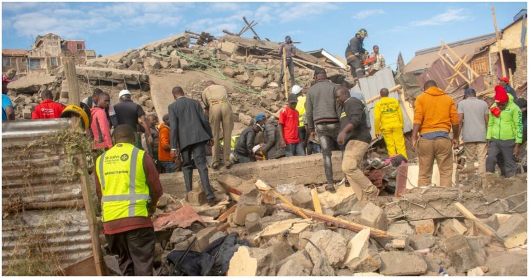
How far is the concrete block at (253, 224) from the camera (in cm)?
580.9
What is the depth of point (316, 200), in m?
6.375
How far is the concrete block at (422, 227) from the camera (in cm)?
571.9
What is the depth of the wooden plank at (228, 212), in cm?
642.6
